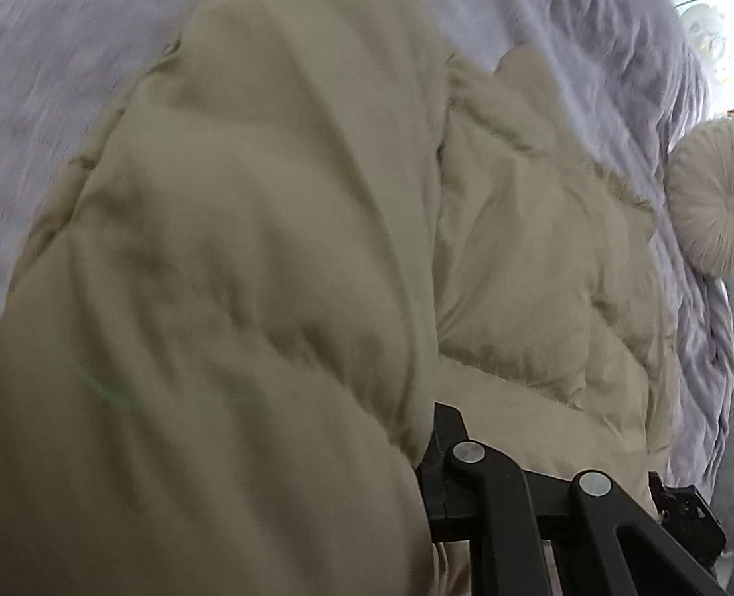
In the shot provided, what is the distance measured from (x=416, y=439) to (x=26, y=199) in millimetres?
139

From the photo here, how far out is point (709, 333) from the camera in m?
0.75

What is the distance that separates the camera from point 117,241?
0.206 feet

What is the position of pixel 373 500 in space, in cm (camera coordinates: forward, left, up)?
(6.3, -0.1, -3.4)

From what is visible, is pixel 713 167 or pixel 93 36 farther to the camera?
pixel 713 167

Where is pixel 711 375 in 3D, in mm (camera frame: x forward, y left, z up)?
(699, -803, -201)

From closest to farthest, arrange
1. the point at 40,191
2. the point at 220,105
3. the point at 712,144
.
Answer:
the point at 220,105
the point at 40,191
the point at 712,144

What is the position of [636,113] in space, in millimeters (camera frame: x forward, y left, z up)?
(608, -525, 347)

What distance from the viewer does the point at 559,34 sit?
41.3 centimetres

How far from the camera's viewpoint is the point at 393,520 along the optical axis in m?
0.06

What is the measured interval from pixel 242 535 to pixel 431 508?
0.03 m

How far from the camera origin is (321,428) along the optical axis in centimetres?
6.4

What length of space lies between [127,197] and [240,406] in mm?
42

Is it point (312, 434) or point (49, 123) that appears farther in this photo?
point (49, 123)

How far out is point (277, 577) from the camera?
0.169ft

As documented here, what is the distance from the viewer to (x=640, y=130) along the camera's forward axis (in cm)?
61.5

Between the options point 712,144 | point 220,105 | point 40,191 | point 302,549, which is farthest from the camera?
point 712,144

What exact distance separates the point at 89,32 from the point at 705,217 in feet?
3.43

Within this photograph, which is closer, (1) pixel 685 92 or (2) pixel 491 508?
(2) pixel 491 508

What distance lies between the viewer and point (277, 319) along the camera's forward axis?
6.8cm

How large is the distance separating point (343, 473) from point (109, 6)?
18.8 cm

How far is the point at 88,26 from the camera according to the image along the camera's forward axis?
4.27 inches

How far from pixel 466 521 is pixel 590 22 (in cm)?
74.6
